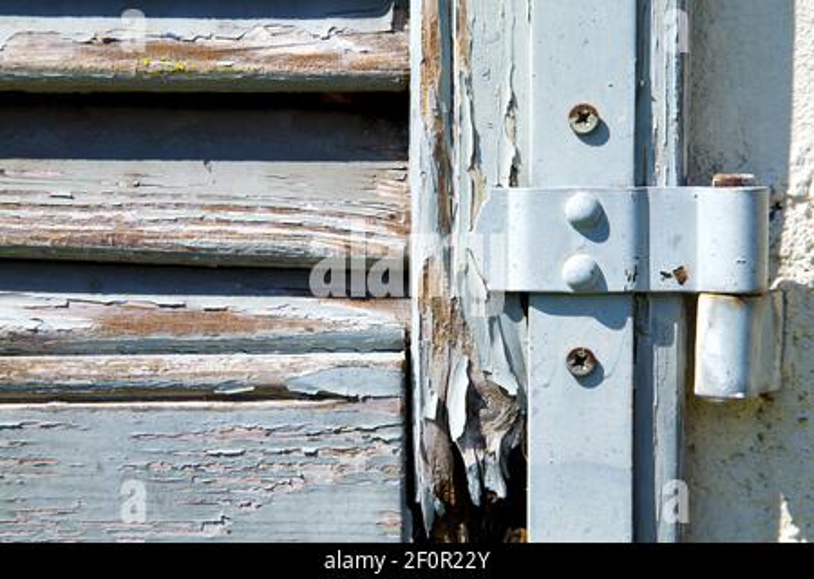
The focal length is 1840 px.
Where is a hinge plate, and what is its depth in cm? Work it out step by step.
Pixel: (623, 241)
Opposite edges: (471, 241), (767, 241)
Apparent size = 767 − 471 = 296 px
Physical size ≈ 9.3 cm
Depth = focal length × physical size ÷ apparent size = 1840 × 9.3 ÷ 296 = 57.8 cm
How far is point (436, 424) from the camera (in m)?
0.60
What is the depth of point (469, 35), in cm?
59.4
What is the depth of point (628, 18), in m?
0.58
